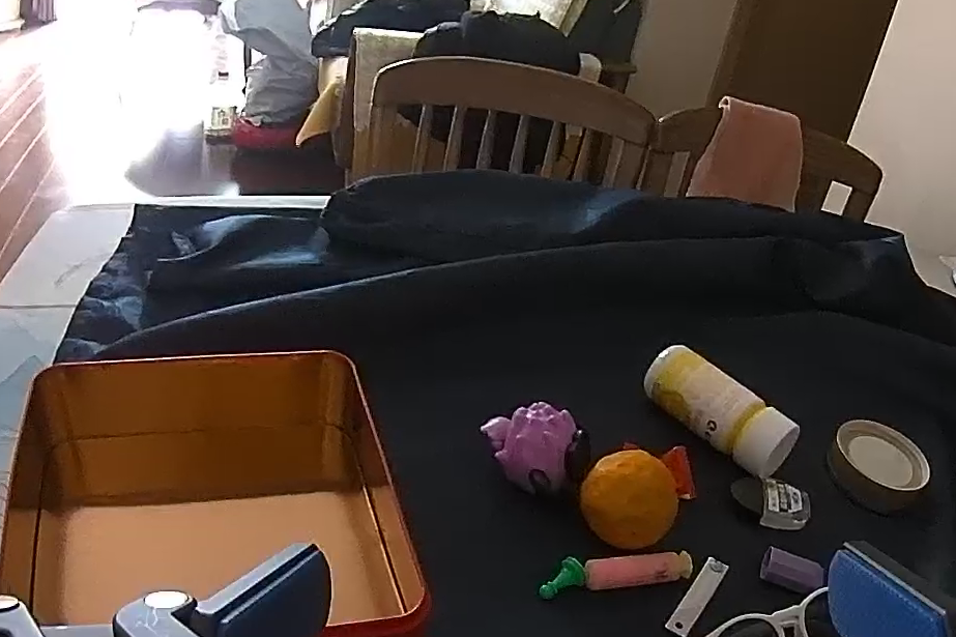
If the bottle at [701, 396] were picked up and set down at the purple spiky toy at [540, 447], it would have traveled across the image to the left.
In image terms, the vertical direction the orange at [627, 498] must move to reach the bottle at [701, 396] is up.
For it to be horizontally centred in the picture, the orange at [627, 498] would have to travel to the left.
